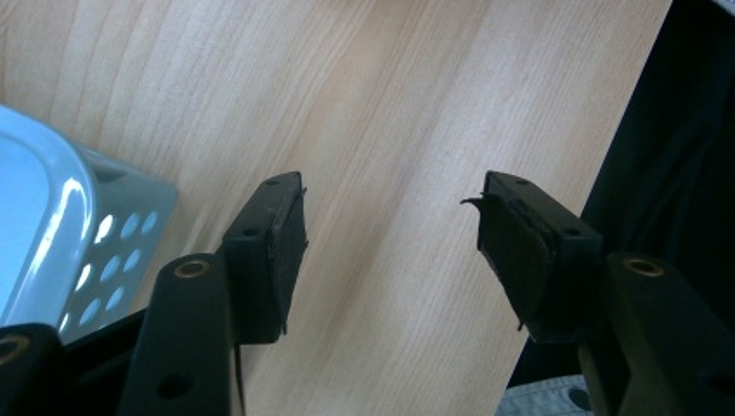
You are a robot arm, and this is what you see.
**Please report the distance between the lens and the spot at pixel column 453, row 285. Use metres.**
0.173

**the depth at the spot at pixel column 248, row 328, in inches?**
3.1

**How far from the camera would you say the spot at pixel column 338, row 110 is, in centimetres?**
16.7

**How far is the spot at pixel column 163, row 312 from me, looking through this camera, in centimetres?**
6.2

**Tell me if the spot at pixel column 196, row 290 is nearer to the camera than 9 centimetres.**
Yes.

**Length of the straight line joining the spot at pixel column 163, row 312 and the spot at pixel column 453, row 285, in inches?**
5.3

